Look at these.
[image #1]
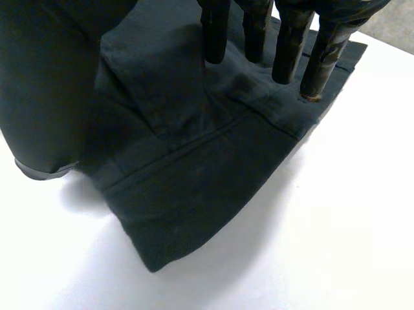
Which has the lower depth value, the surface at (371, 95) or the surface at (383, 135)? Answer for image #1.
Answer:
surface at (383, 135)
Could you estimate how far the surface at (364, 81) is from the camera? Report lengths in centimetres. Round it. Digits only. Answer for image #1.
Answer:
33
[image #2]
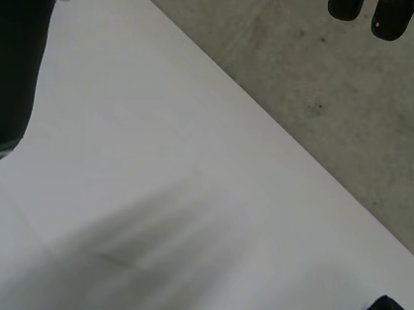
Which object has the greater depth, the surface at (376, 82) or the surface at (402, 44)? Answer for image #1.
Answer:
surface at (402, 44)
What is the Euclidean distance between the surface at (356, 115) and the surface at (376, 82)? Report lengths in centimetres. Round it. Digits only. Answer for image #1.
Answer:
13
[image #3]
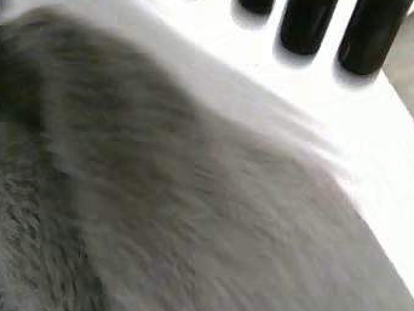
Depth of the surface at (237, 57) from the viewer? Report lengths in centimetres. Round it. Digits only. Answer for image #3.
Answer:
39
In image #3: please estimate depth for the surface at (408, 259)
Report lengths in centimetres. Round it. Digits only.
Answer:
40
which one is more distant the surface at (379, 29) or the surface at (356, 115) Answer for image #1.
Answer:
surface at (379, 29)
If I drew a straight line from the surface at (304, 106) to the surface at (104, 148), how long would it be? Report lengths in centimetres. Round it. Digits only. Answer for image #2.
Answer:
45
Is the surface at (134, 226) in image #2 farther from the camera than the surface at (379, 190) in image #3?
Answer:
No.
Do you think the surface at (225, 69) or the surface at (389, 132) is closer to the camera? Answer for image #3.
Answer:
surface at (225, 69)
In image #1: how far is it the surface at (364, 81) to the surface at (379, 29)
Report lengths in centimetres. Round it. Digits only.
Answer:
38
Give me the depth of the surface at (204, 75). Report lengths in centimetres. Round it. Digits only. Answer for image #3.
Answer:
33
